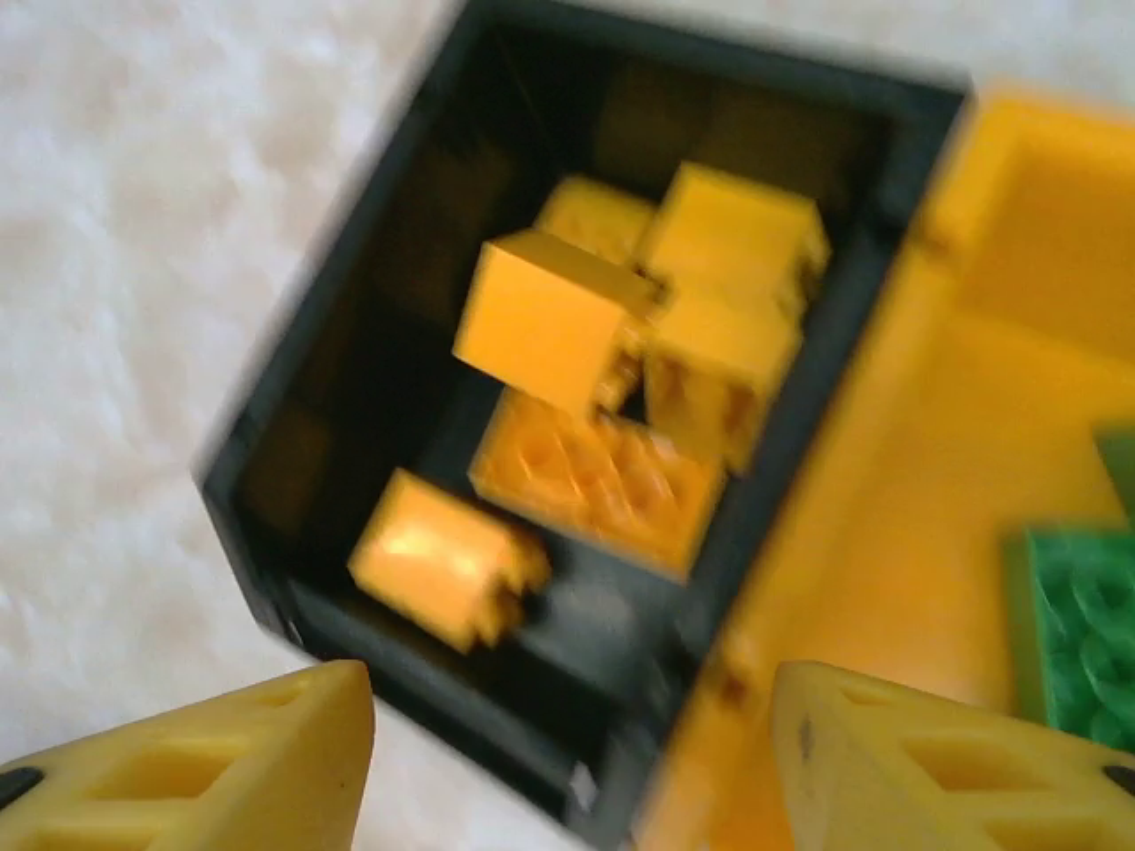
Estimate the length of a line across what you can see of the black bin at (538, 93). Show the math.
Physical size ≈ 17.9 cm
Edge pixels: (392, 704), (704, 37)
Size in pixels = √((704 − 392)² + (704 − 37)²) = 736 px
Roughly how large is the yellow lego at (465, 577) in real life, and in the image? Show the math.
Physical size ≈ 4.9 cm
Edge pixels: (368, 527), (521, 606)
Size in pixels = √((521 − 368)² + (606 − 527)²) = 172 px
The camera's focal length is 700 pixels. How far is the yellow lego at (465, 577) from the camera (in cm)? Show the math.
Depth = focal length × physical size ÷ size in pixels = 700 × 4.9 ÷ 172 = 19.9 cm
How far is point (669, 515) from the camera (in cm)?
18.3
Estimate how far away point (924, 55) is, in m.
0.218
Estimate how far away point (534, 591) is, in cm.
21.2
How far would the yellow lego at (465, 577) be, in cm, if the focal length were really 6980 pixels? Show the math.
Depth = focal length × physical size ÷ size in pixels = 6980 × 4.9 ÷ 172 = 198.8 cm
